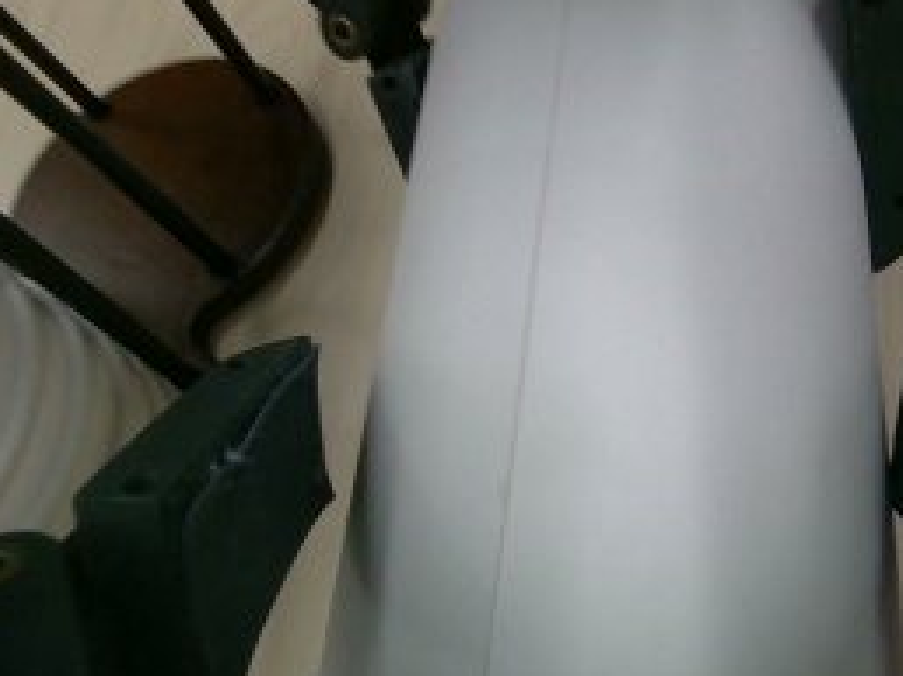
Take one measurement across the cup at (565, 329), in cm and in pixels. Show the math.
Physical size ≈ 5.4 cm
Opposite edges: (386, 329), (873, 329)
Size in pixels = 873 - 386 = 487 px
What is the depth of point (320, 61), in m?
0.28
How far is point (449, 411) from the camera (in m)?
0.08
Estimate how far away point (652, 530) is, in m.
0.07
